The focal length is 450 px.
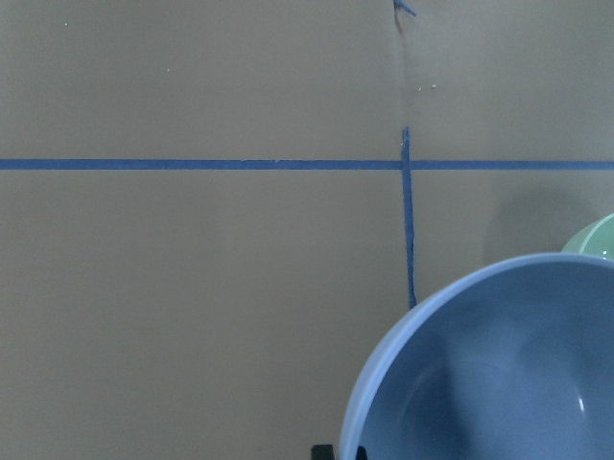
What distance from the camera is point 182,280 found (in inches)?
16.33

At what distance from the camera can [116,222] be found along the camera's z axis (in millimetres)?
412

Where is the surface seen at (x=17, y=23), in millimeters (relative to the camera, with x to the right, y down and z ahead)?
(-273, -197, 418)

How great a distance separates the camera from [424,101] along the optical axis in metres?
0.468

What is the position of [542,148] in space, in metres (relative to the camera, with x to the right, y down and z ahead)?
(0.255, -0.091, 0.481)

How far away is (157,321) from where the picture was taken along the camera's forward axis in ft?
1.340

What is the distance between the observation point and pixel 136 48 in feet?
1.415

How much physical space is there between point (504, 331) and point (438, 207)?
279 mm

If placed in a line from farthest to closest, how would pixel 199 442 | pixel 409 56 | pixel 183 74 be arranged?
pixel 409 56 → pixel 183 74 → pixel 199 442

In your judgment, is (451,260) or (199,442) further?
(451,260)

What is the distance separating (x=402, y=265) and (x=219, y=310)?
18.4cm

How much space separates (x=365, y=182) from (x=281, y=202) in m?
0.087

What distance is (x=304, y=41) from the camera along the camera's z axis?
1.498 feet

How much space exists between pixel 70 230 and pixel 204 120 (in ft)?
0.527

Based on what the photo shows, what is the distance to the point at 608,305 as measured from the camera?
0.181m

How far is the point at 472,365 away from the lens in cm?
19.2

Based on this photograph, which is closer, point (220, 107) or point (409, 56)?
point (220, 107)

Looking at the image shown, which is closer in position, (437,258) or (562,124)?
(437,258)

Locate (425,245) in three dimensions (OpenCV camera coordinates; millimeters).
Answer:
(119, 14, 449)

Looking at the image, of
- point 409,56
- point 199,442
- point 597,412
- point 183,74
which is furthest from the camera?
point 409,56

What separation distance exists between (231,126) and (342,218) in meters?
0.143

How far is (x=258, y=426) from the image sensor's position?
0.409 metres

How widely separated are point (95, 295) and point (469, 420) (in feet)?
1.108
